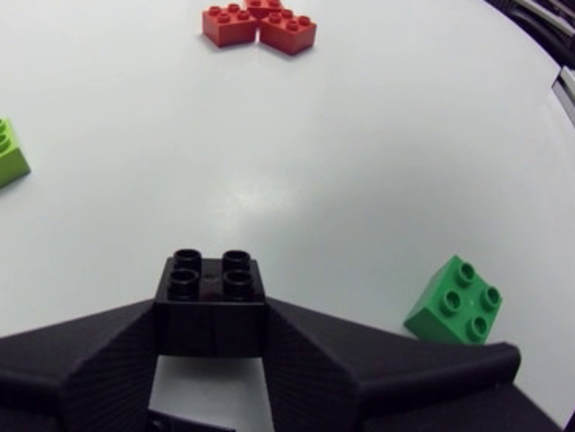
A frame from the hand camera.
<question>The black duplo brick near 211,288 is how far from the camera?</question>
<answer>roughly 101 millimeters</answer>
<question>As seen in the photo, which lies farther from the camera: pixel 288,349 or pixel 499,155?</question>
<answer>pixel 499,155</answer>
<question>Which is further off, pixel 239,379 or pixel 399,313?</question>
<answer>pixel 399,313</answer>
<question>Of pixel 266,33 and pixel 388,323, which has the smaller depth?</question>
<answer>pixel 388,323</answer>
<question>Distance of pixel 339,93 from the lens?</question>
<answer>roughly 224 millimeters</answer>
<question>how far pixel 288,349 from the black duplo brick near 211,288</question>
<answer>roughly 38 millimeters</answer>
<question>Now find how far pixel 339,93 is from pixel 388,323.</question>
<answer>roughly 150 millimeters</answer>
